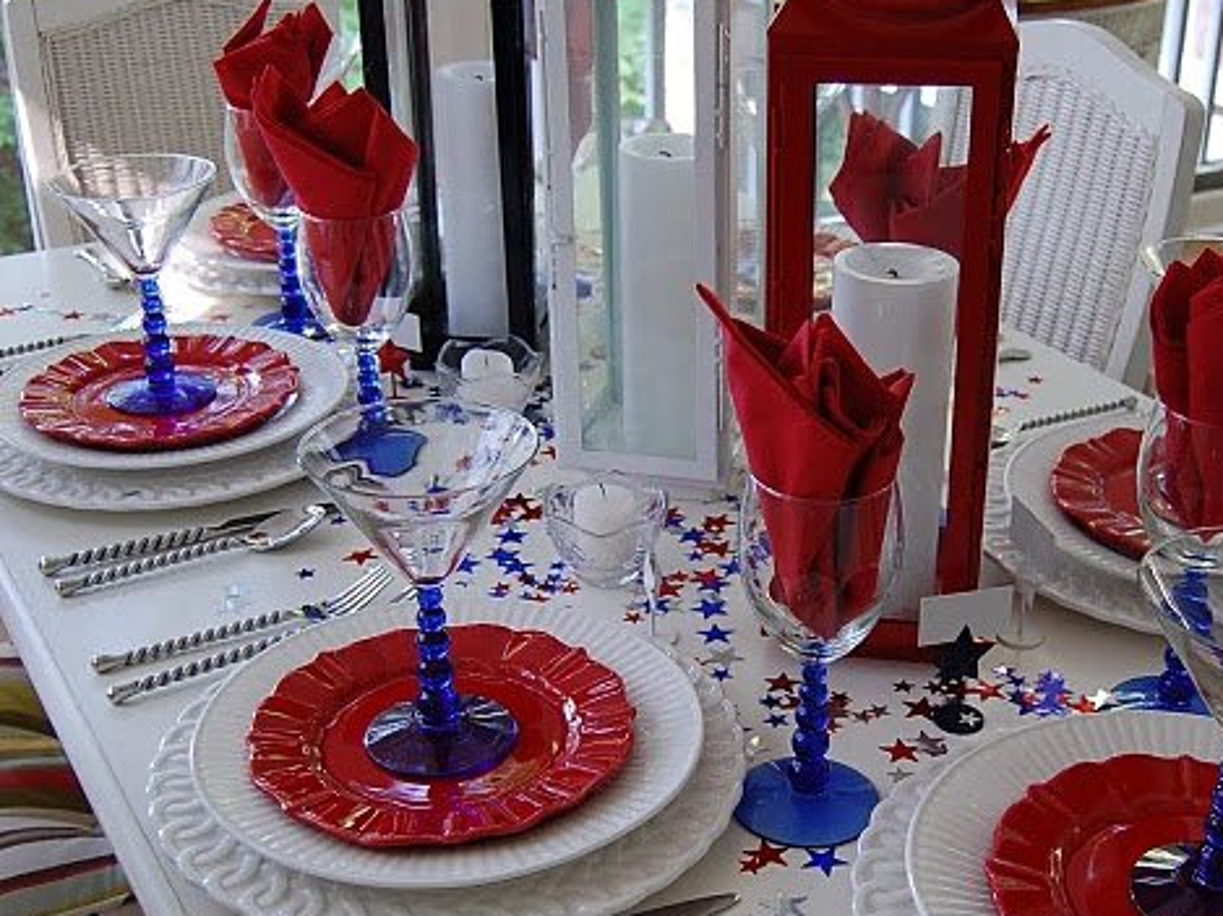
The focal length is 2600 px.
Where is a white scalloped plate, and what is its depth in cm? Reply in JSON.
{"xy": [460, 904], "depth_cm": 141.5}
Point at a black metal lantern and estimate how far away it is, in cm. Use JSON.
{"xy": [449, 19], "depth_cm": 201.5}
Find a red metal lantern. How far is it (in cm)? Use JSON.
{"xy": [908, 76], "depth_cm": 160.4}
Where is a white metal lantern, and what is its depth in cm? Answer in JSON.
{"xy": [650, 105], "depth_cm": 184.1}
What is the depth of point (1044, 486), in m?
1.839
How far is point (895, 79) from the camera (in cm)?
160.9
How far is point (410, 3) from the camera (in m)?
2.002
